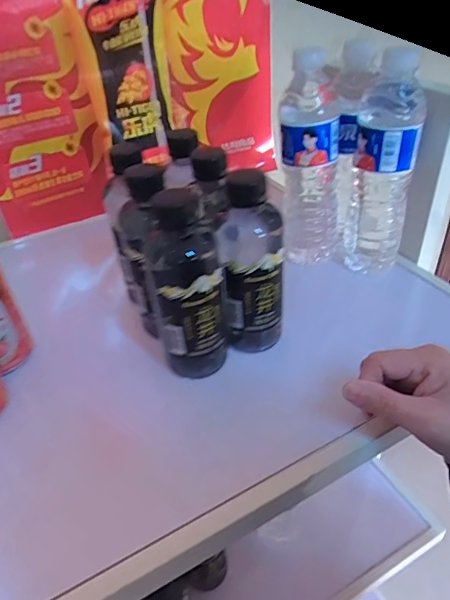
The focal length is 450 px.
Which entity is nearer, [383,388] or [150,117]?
[383,388]

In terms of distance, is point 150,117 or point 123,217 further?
point 150,117

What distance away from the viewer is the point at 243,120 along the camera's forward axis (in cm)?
77.7

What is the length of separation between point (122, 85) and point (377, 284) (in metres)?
0.445

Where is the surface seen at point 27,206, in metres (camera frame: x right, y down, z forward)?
(-0.282, -0.133, 0.647)

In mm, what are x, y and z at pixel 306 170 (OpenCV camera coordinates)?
(82, -129, 452)

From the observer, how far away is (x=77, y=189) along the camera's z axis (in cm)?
67.5

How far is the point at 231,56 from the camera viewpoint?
67.3cm

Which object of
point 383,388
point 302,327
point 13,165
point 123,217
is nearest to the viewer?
point 383,388

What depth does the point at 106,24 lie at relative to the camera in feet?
1.916

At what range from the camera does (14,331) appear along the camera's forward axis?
1.352 ft

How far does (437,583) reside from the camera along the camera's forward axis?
0.849 metres

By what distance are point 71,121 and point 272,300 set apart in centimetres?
42.6

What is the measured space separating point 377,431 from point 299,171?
0.252 metres

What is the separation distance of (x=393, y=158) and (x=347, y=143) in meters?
0.060

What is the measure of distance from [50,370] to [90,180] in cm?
32.4

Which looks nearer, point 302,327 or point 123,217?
point 123,217

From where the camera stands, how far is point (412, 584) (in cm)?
85.9

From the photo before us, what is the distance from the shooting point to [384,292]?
1.688ft

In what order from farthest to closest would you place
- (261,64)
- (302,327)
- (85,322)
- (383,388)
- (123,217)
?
(261,64), (302,327), (85,322), (123,217), (383,388)

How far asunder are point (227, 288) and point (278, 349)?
204mm

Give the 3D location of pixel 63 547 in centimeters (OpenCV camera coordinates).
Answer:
(-15.4, 23.6, 42.9)

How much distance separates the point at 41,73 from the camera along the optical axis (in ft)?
1.906
